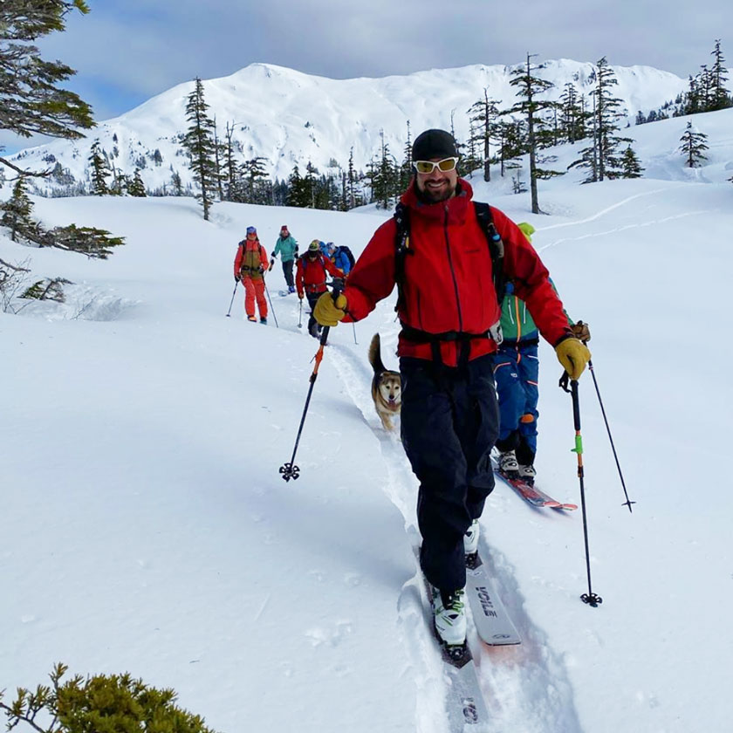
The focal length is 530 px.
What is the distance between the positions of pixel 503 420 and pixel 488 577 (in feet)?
6.27

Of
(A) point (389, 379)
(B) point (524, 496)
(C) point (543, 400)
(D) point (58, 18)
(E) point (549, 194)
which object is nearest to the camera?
(B) point (524, 496)

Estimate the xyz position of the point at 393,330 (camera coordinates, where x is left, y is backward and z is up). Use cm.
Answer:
(-68, -1318, 90)

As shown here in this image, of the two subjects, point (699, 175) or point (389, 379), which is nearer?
point (389, 379)

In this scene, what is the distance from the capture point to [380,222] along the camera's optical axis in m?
36.4

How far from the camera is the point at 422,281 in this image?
2.88 metres

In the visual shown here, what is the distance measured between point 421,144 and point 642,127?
7892cm

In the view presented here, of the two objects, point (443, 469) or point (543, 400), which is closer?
point (443, 469)

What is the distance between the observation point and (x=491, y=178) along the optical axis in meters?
61.1

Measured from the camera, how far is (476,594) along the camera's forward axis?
11.0 ft

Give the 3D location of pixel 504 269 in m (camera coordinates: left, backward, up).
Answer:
(-0.83, -3.19, 0.58)

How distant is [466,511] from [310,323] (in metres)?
10.2

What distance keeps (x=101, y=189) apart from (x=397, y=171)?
31.6 metres

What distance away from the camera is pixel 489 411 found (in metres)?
3.04

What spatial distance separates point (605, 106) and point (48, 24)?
48.5m

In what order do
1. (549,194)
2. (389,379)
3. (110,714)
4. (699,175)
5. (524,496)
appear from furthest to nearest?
(699,175) > (549,194) > (389,379) > (524,496) > (110,714)

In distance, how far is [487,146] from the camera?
58062 millimetres

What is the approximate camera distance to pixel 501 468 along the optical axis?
17.7 ft

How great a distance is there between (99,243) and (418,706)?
43.5ft

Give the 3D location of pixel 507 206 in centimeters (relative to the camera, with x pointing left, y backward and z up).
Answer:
(-1032, -3891, 1173)

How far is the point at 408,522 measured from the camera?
165 inches

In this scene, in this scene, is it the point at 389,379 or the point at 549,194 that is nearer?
the point at 389,379

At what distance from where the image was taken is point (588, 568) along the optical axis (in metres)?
3.17
